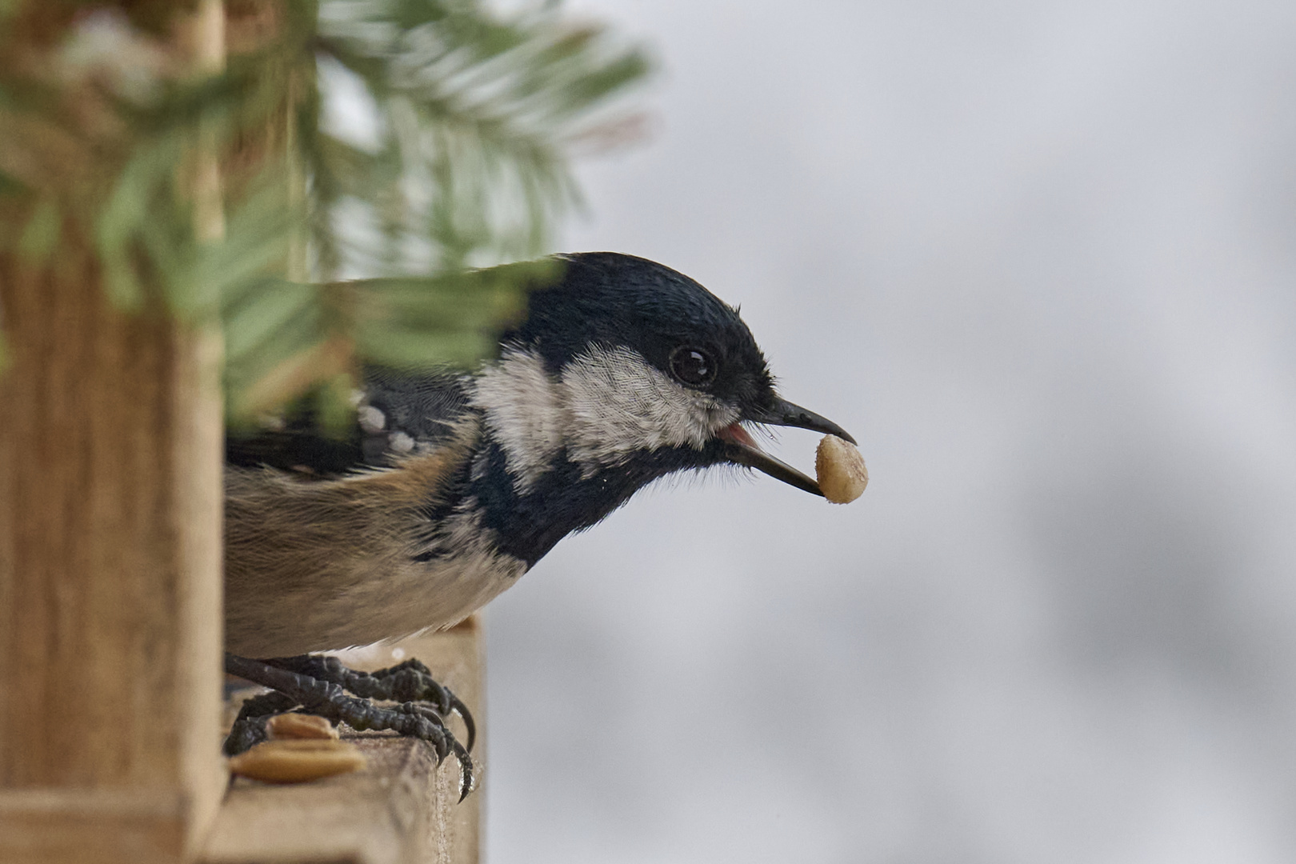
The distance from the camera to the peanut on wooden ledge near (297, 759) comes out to 7.1 in.
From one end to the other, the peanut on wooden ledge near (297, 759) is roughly 0.5 in.
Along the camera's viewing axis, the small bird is 8.4 in out.
